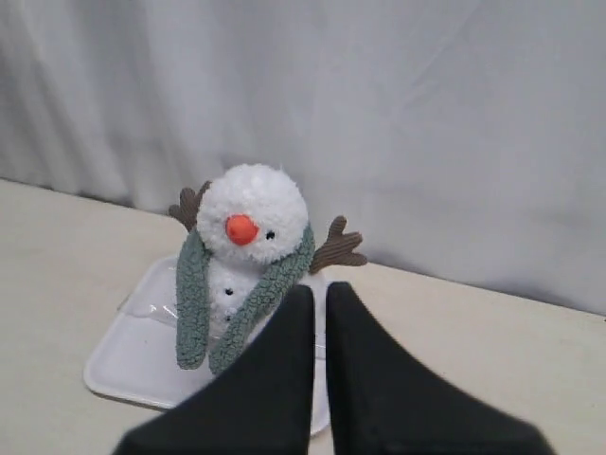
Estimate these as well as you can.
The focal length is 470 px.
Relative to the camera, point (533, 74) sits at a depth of 42.8 cm.
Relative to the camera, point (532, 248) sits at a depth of 53.9 cm.
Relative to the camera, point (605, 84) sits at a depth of 41.4 cm.
